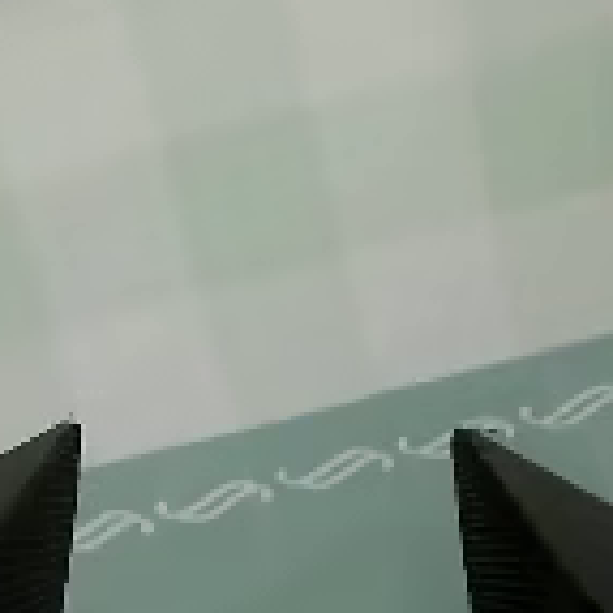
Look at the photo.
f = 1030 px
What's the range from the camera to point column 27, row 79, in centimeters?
Estimated at 24.8 centimeters.
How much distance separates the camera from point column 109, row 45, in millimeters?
246 millimeters.
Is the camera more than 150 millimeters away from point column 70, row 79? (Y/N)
Y.
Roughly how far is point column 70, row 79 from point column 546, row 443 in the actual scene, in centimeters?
Approximately 16.0 centimeters.
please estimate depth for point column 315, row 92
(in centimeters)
It's roughly 25.3 centimeters from the lens.
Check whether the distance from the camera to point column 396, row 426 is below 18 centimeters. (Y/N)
N.
